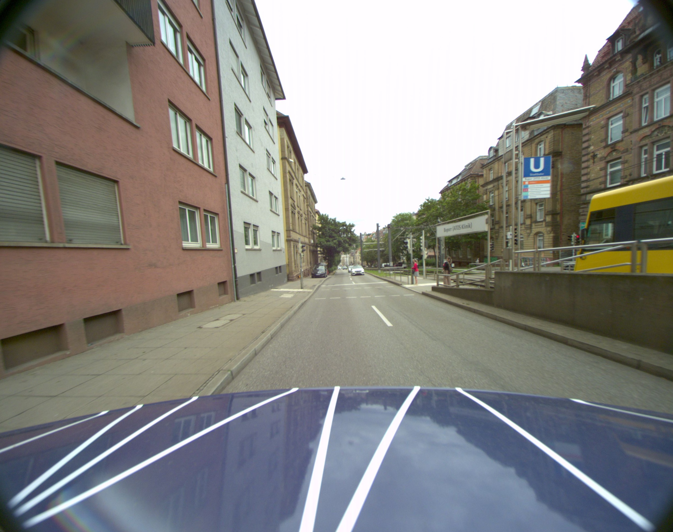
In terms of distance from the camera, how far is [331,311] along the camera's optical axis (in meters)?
8.73

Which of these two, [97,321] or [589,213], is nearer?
[97,321]

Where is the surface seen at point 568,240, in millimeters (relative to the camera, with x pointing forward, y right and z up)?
(26284, 25634, 3164)

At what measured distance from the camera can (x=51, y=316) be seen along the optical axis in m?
3.63

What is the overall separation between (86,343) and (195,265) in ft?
11.3

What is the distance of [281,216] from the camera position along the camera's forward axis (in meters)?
19.3

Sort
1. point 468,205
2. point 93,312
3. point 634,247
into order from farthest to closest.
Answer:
1. point 468,205
2. point 634,247
3. point 93,312

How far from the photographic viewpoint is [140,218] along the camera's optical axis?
17.6ft

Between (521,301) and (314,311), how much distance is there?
250 inches

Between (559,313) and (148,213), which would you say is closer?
(559,313)

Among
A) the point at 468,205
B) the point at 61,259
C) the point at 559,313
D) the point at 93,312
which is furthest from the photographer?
the point at 468,205

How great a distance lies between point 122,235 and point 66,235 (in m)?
0.96

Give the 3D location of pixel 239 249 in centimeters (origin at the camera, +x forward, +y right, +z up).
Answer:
(1065, -445, 84)

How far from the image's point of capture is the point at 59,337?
3.72 metres

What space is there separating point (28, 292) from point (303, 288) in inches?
486

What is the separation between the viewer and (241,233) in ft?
36.2

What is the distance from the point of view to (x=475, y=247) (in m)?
41.4

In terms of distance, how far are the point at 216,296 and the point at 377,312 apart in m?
5.76

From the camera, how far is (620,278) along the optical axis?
6362 millimetres

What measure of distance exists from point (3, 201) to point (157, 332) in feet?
11.5

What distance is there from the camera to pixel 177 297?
6.48 meters

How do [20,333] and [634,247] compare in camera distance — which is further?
[634,247]

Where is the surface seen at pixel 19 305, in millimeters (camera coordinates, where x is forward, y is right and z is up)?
(3270, -4401, -502)
